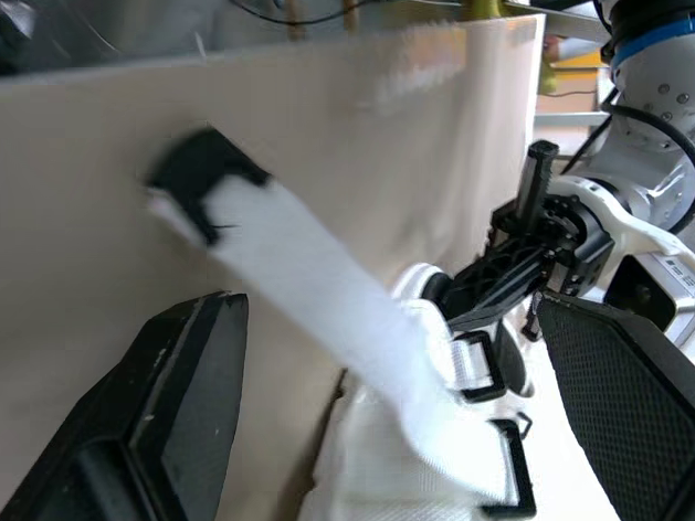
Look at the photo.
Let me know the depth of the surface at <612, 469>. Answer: 7.3 cm, roughly.
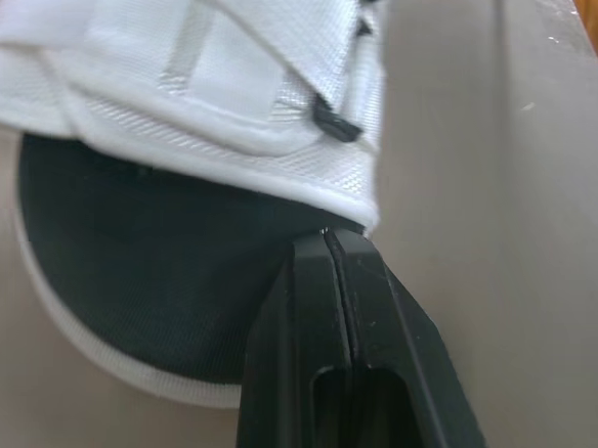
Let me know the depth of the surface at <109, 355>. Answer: 8.2 cm, roughly.
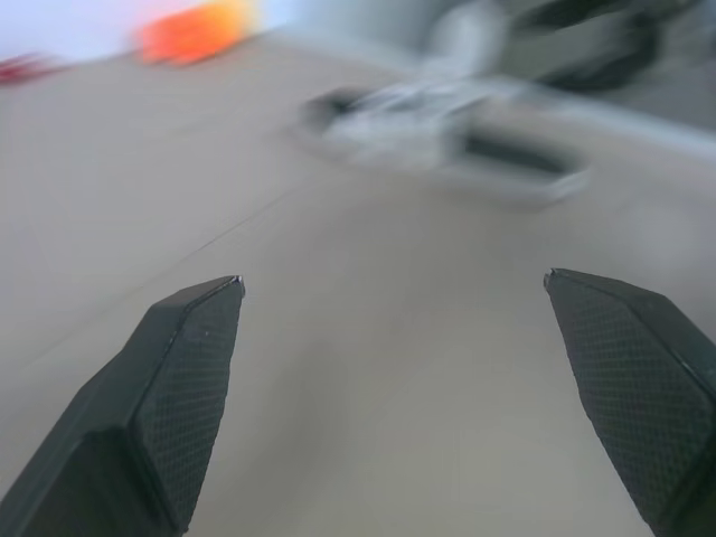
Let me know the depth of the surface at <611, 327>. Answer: 7.7 cm, roughly.
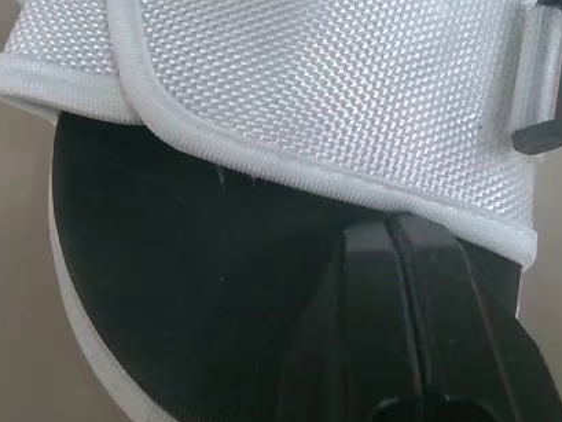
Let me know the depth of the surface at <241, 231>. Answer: 9.8 cm, roughly.
